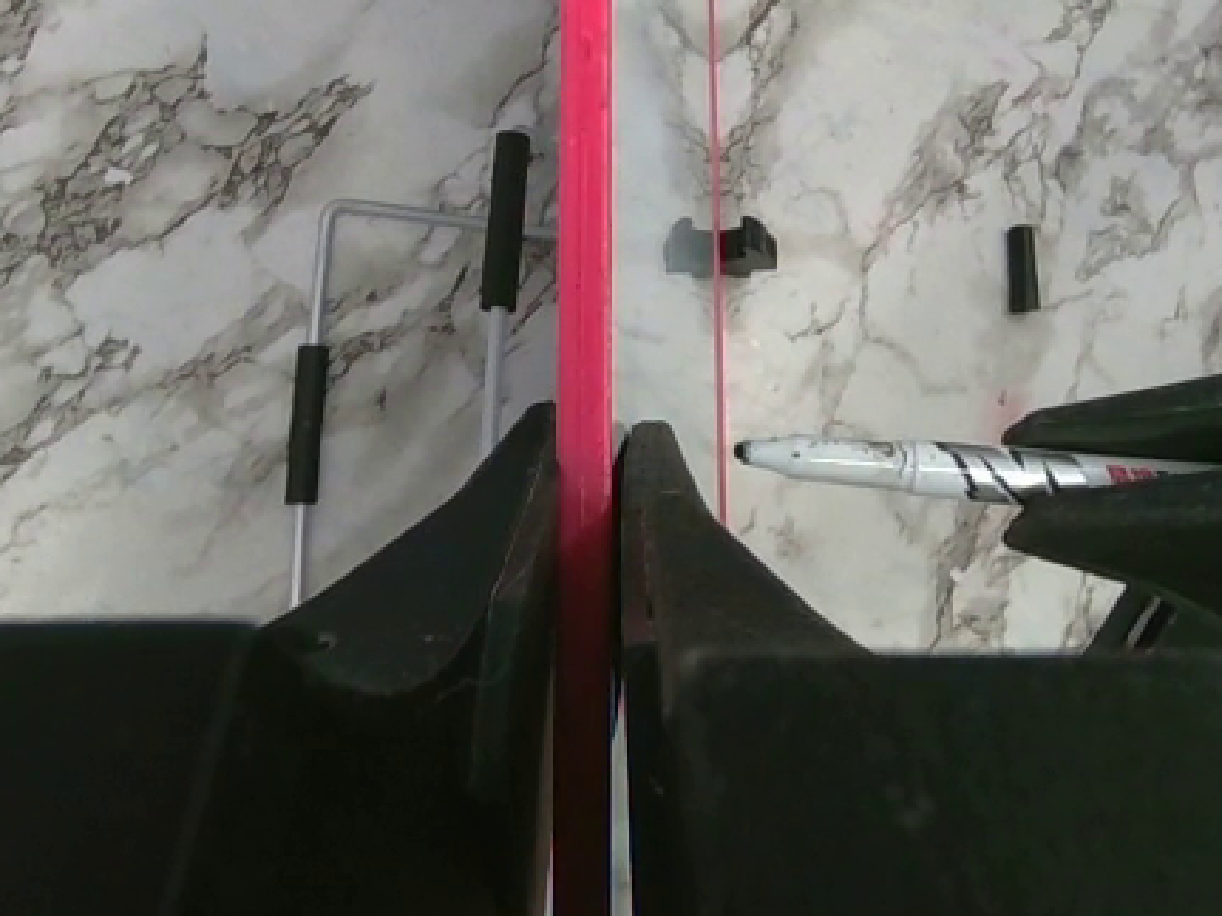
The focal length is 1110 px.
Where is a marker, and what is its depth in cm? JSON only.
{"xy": [908, 466], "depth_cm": 19.0}
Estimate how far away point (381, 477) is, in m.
0.376
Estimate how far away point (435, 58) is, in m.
0.413
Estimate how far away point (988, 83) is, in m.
0.531
